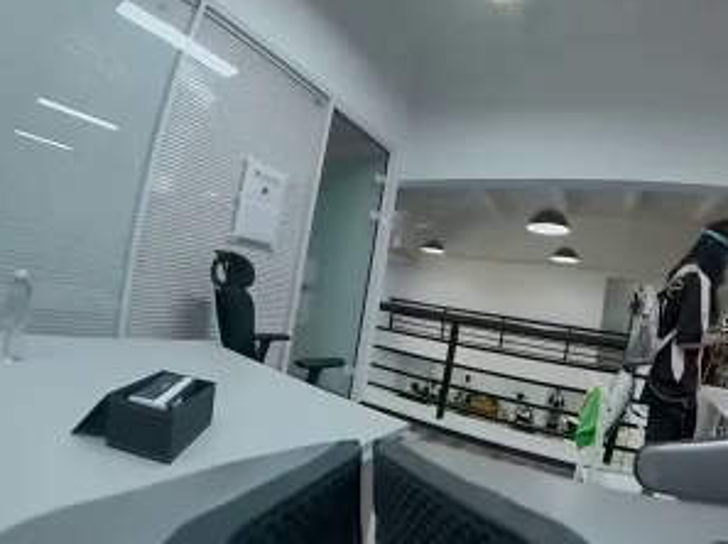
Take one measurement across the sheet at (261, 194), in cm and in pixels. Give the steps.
Physical span ≈ 45.5 cm
Endpoints: (253, 243), (266, 166)
Span in pixels = √((266 - 253)² + (243 - 166)²) = 78 px
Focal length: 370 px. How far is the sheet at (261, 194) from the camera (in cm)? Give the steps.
Distance from the camera = focal length · physical span / span in pixels = 370 · 45.5 / 78 = 215.8 cm
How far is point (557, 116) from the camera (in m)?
2.53
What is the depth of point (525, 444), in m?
2.73
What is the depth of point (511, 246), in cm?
470.0
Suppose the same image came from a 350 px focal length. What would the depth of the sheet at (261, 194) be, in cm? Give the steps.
Distance from the camera = focal length · physical span / span in pixels = 350 · 45.5 / 78 = 204.2 cm
